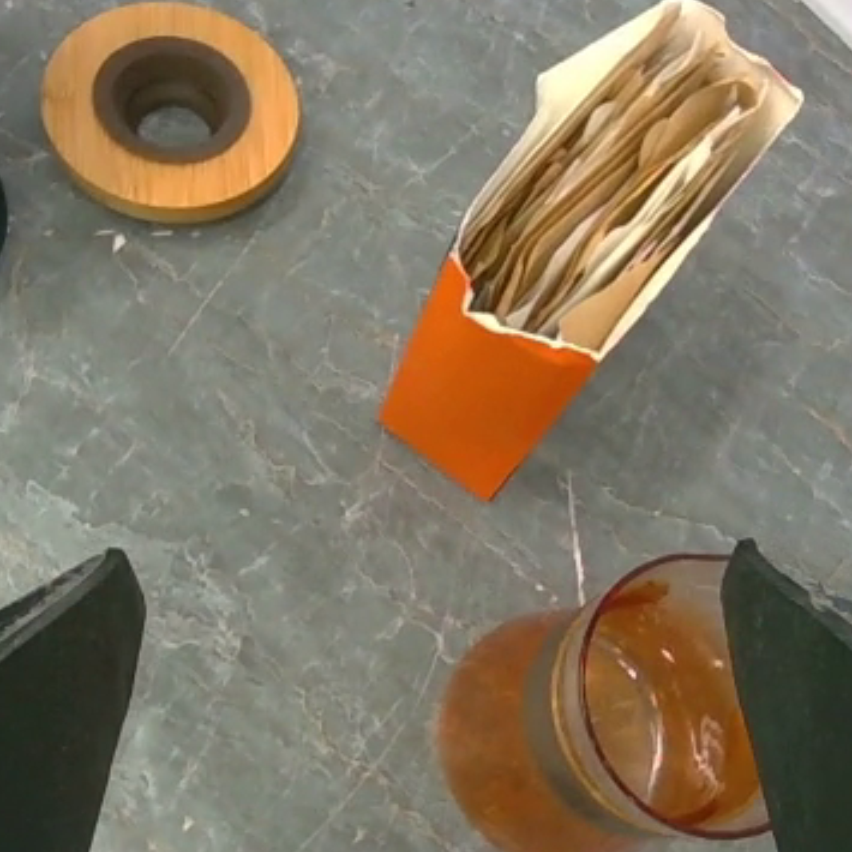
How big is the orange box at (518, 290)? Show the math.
Actual size ≈ 18.1 cm
Edges: (405, 441), (721, 24)
Apparent size = √((721 - 405)² + (441 - 24)²) = 523 px
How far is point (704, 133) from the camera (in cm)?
33.1
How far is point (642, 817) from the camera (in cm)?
25.7
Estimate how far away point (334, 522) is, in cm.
39.0
